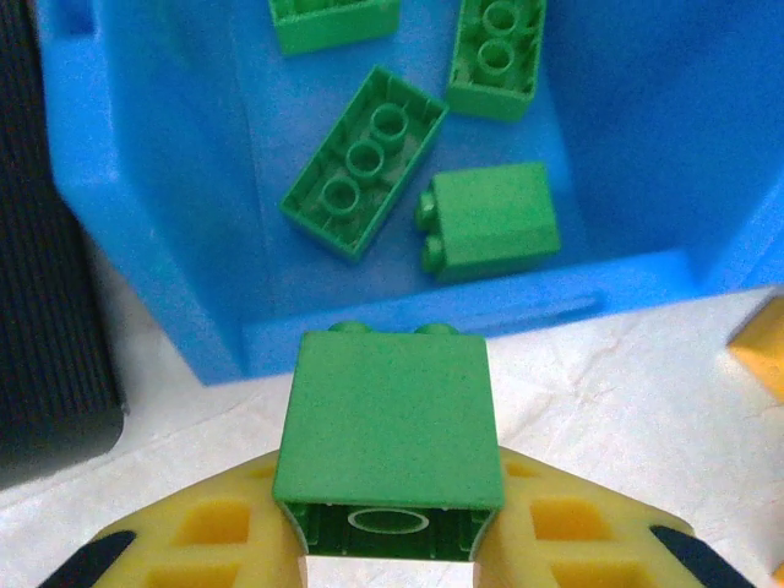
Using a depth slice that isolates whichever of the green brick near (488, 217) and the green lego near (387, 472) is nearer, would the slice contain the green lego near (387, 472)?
yes
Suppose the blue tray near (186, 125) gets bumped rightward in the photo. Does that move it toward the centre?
yes
